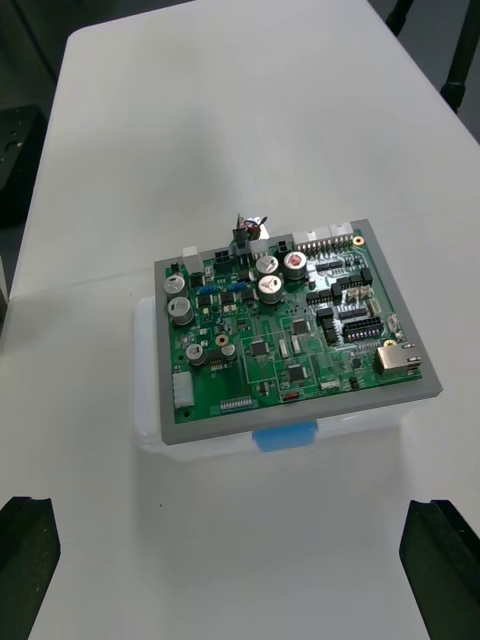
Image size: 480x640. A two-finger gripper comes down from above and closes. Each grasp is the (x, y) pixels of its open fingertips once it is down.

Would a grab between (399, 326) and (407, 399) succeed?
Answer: Yes

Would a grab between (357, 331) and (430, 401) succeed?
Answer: Yes

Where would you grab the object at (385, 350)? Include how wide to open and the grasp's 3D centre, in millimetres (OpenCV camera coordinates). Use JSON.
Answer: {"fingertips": [[386, 335], [405, 388]], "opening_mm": 40, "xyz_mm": [111, 28, 269]}

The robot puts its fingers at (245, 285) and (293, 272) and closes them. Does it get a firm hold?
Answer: No

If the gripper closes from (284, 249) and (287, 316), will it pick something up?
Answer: No

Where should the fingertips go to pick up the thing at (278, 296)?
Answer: [[262, 252], [277, 317]]

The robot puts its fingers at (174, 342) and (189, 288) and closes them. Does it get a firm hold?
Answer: No

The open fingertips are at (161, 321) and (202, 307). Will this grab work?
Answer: Yes

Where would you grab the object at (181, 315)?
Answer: [[144, 323], [221, 306]]

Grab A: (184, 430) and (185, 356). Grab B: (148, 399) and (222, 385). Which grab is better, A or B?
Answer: B

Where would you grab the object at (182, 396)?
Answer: [[161, 395], [208, 387]]

